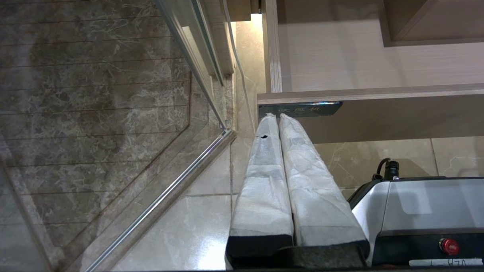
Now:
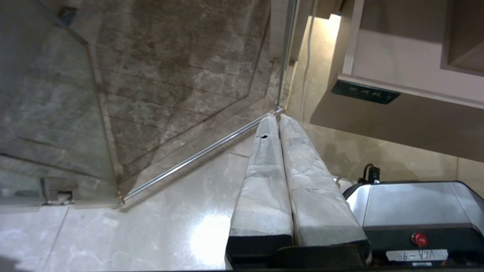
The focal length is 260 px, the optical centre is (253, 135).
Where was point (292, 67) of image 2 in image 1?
[229, 81]
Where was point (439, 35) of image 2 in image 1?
[374, 10]
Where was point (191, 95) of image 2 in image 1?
[125, 143]
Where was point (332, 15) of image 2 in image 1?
[252, 15]
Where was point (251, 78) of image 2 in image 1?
[188, 104]
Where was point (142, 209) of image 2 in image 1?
out of view
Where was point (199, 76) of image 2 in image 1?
[128, 118]
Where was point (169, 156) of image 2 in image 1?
[115, 221]
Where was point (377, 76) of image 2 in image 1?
[319, 73]
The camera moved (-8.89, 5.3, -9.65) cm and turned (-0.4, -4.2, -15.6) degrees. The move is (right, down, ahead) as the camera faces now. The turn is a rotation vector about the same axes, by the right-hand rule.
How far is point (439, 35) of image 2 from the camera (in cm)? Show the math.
In image 1: (374, 10)
Lens distortion: small
Corrected for the turn = (374, 10) rotated by (0.4, 4.2, 15.6) degrees = (430, 44)
Shift in x = 430 − 439 = -9 px, too small to triangulate
Estimated depth ≈ 59.1 cm
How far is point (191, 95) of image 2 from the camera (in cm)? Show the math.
In image 1: (125, 143)
Lens distortion: small
Corrected for the turn = (125, 143) rotated by (0.4, 4.2, 15.6) degrees = (150, 110)
Shift in x = 150 − 191 = -41 px
Pixels from centre = 150 − 253 = -103 px
Depth = (focal length × move right − pixels from centre × move ahead) / shift = (260 × (-8.89) − (-103) × (-9.65)) / (-41) = (-2311.4 − 993.95) / (-41) = -3305.35 / (-41) = 80.6 cm
